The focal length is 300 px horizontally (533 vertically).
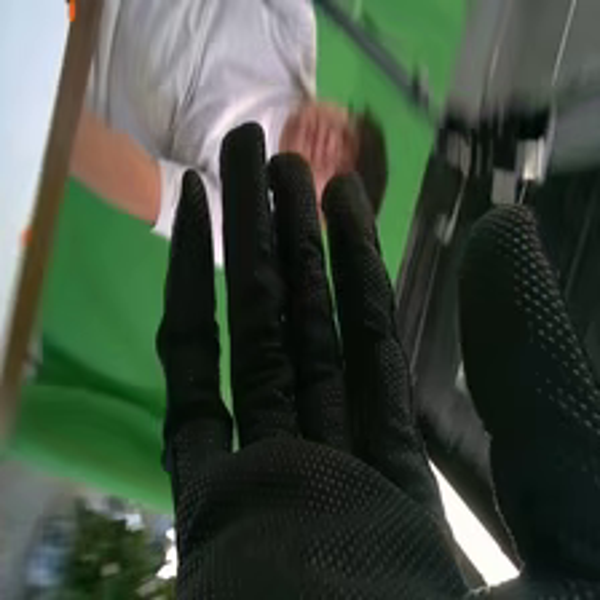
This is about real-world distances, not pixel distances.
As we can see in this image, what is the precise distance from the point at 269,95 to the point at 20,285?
21.63 inches

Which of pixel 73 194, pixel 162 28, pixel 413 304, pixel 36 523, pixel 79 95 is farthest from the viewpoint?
pixel 413 304

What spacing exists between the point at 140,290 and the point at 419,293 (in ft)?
6.949

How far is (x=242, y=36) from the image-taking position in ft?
2.353

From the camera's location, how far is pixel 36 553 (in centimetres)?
194.2

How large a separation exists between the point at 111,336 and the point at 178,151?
850 millimetres

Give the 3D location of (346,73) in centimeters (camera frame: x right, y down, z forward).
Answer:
(19.2, -55.1, 131.6)

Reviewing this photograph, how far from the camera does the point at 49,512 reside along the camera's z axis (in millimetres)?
1975

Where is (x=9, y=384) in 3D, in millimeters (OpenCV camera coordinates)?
(-363, 60, 372)

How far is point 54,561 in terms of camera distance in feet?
6.461

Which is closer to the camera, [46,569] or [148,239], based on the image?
[148,239]

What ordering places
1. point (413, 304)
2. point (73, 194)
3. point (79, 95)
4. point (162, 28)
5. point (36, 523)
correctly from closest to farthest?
point (79, 95)
point (162, 28)
point (73, 194)
point (36, 523)
point (413, 304)

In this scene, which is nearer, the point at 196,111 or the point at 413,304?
the point at 196,111

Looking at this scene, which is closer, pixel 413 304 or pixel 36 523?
pixel 36 523

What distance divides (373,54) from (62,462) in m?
1.472

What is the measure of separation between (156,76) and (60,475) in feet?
3.751

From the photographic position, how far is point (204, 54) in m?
0.694

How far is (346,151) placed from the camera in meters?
0.705

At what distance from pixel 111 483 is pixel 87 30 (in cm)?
122.8

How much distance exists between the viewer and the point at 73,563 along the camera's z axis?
1993 millimetres

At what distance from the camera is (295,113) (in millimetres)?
748

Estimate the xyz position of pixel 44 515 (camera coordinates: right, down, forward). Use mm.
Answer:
(-1691, 800, 1962)

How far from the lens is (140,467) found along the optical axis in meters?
1.304
